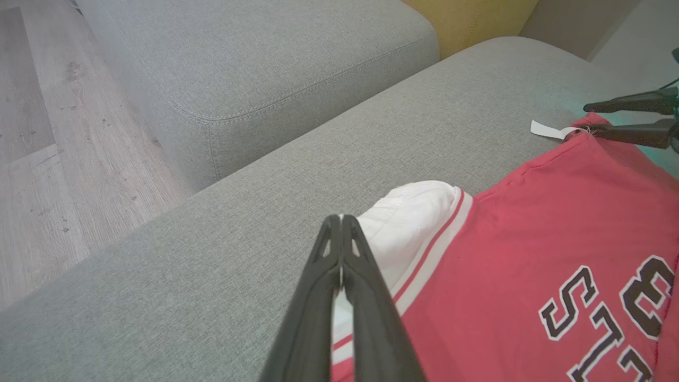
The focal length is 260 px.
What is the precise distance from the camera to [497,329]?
17.4 centimetres

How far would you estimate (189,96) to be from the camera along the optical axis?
0.363m

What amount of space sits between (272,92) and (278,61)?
6.0 cm

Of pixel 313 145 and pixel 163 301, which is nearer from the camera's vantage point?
pixel 163 301

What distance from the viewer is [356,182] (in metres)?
0.251

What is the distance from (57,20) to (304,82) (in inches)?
61.59

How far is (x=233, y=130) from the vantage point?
1.183 ft

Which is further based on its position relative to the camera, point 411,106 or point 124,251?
point 411,106

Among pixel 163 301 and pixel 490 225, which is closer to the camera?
pixel 163 301

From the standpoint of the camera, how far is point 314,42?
0.429 metres

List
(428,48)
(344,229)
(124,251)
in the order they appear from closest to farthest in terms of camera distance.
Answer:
(344,229)
(124,251)
(428,48)

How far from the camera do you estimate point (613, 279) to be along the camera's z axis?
193 millimetres

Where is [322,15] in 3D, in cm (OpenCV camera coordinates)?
(-3.1, -34.2, 46.7)

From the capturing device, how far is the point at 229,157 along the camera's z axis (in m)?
0.377

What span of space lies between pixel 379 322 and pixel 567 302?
0.207 m

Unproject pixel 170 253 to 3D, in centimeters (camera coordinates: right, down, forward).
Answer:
(-13.8, 4.3, 21.0)

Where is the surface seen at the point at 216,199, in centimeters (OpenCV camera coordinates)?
(-11.6, -0.3, 24.5)

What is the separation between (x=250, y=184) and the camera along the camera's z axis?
0.835 ft

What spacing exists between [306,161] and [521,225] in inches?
8.27

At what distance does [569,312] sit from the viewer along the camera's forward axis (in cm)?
18.1

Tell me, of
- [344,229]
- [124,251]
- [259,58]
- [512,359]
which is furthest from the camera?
[259,58]

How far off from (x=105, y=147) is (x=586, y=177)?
1050 millimetres

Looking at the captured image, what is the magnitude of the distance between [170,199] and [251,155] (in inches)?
15.74
